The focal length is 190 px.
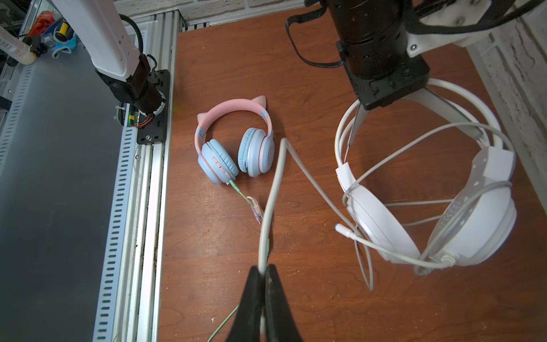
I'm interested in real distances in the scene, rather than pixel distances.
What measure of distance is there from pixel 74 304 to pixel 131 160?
0.295 metres

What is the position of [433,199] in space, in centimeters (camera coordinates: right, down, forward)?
(32.0, 5.7, 35.8)

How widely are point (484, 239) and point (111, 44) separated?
1.706ft

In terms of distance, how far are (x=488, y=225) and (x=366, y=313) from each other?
0.240m

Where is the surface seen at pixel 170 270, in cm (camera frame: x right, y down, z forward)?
(-18.4, 19.5, 38.5)

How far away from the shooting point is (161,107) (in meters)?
0.479

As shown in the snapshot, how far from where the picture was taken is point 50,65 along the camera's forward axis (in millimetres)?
597

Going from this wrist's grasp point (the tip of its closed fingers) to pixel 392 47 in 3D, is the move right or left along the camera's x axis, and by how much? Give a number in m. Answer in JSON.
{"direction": "right", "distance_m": 0.129}

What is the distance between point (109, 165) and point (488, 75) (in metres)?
0.890

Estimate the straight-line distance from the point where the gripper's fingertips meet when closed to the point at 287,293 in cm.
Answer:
30.5

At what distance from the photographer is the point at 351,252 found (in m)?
0.351

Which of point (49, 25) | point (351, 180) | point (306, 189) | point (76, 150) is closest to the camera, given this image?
point (351, 180)

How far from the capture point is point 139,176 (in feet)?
1.475

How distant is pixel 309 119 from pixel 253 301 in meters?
0.410

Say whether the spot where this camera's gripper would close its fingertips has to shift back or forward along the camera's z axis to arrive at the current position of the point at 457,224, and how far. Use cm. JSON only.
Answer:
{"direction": "forward", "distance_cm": 9.1}

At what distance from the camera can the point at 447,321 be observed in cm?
30.7

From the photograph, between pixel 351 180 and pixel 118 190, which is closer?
pixel 351 180

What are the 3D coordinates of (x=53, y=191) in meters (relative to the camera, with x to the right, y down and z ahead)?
(-0.511, 0.057, 0.469)

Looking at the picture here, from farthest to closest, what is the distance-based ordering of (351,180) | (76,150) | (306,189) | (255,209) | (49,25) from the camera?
1. (49,25)
2. (76,150)
3. (306,189)
4. (255,209)
5. (351,180)

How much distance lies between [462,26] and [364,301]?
372 mm

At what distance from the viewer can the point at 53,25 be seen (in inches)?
24.76

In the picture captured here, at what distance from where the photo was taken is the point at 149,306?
0.371 m

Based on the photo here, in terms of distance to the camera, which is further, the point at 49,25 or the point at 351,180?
the point at 49,25

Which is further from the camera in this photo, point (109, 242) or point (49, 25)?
point (49, 25)

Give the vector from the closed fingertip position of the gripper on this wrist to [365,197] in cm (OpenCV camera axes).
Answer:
(12.3, -1.6, 13.1)

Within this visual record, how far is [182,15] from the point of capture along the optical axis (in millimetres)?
605

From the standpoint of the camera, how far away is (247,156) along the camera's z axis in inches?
13.82
